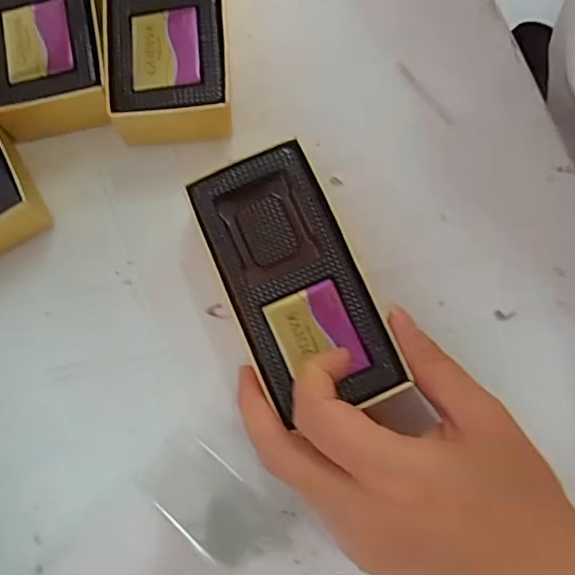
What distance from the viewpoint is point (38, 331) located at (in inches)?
9.46

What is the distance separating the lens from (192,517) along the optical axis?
22.5 cm

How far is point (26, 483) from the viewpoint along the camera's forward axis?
8.91 inches

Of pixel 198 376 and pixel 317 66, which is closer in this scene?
pixel 198 376

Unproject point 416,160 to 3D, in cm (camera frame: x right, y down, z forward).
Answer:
(6.1, -6.2, 26.4)

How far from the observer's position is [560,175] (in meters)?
0.265

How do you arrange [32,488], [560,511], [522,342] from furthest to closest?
[522,342], [32,488], [560,511]

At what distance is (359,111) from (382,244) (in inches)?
2.72

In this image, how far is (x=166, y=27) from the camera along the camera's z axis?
23.9 centimetres

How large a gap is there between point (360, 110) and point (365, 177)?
0.035 meters

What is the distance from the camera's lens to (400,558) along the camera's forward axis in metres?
0.200

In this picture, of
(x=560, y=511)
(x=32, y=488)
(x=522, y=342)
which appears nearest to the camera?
(x=560, y=511)

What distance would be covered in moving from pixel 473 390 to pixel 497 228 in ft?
0.289

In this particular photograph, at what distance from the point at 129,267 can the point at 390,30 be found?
18.0 cm

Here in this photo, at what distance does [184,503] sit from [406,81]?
22.8cm

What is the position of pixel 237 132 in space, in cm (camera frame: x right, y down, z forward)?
(-2.7, -7.7, 26.3)

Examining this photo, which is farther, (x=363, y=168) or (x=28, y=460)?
(x=363, y=168)

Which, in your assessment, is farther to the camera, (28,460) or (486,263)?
(486,263)

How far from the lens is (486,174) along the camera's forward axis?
264 millimetres

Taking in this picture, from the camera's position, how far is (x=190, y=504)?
0.742 feet

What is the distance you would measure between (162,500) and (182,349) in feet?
0.221

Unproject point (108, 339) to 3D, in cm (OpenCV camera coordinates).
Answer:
(-8.6, 2.5, 24.2)

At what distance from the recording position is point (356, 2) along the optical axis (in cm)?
28.3
